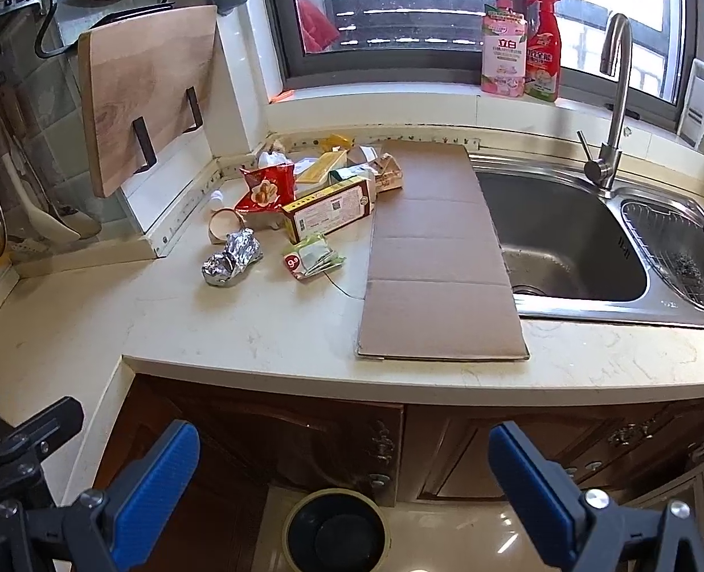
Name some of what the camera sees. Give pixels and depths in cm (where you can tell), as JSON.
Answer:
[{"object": "window", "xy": [456, 5]}, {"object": "floor", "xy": [456, 544], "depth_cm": 72.0}]

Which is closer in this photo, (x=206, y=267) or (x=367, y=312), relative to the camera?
(x=367, y=312)

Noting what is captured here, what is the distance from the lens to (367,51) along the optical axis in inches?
26.64

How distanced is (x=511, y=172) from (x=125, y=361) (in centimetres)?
70.0

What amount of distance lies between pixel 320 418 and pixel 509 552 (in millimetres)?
792

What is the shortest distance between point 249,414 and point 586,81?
3.227ft

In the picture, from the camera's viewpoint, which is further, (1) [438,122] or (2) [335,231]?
(1) [438,122]

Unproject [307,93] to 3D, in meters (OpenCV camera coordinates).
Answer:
(-0.094, -0.423, 0.677)

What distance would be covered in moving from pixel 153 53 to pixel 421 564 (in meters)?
1.193

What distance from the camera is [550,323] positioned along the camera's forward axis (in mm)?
326

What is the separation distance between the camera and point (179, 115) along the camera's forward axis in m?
0.470

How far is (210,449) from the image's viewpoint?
1.904 ft

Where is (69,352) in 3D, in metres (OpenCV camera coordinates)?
(-0.400, 0.082, 0.368)

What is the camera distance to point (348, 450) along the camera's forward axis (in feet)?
1.512

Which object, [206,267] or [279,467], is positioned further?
[279,467]

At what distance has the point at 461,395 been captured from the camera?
11.78 inches

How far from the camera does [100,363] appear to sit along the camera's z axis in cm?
34.9

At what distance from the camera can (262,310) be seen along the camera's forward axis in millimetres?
380
